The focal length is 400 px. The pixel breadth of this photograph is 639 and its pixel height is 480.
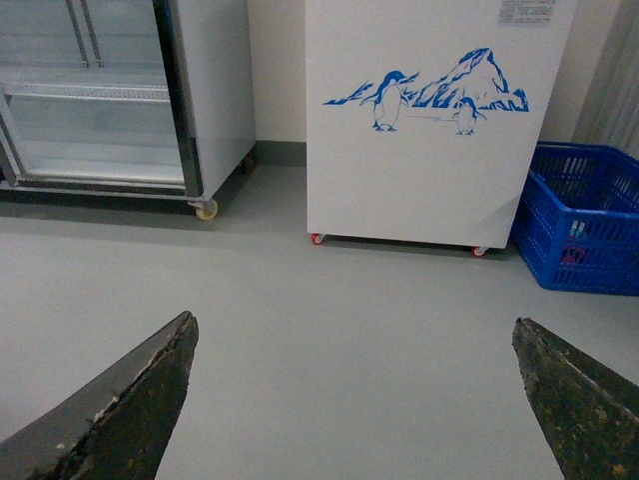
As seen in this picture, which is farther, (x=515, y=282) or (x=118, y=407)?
(x=515, y=282)

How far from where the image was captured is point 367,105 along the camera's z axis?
843mm

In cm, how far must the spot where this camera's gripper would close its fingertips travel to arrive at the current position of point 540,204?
97.5

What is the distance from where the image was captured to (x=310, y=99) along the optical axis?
85.0 cm

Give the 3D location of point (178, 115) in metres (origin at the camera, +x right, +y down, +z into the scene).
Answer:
(-0.322, -0.298, 0.907)

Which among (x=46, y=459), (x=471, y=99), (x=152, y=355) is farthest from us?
(x=471, y=99)

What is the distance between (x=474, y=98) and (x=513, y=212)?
290 millimetres

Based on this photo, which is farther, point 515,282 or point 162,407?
point 515,282

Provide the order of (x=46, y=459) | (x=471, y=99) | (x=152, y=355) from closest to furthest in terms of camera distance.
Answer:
1. (x=46, y=459)
2. (x=152, y=355)
3. (x=471, y=99)

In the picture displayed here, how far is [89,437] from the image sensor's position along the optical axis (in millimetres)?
61

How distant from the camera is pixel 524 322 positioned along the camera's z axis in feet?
0.312

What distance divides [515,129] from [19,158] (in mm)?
1236

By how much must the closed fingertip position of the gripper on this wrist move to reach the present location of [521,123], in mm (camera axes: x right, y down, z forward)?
(415, -277, 726)

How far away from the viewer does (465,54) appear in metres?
0.772

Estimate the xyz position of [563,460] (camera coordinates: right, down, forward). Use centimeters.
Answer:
(5.1, 4.5, 8.2)

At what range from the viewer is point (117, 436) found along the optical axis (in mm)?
68

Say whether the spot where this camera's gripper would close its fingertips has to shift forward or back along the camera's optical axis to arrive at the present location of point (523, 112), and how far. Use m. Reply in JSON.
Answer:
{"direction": "forward", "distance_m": 0.714}

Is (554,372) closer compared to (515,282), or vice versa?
(554,372)

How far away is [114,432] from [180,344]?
0.079 feet

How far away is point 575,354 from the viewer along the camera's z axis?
0.271 feet

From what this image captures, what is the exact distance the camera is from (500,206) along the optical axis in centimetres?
92.8

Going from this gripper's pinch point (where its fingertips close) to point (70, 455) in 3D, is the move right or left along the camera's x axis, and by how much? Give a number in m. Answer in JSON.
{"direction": "left", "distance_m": 0.045}

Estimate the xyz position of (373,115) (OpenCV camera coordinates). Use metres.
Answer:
(0.117, -0.278, 0.851)

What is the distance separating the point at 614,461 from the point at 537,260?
3.260ft

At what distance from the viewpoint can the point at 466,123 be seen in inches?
33.02

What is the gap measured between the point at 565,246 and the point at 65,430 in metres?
1.000

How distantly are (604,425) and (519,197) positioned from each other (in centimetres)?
95.2
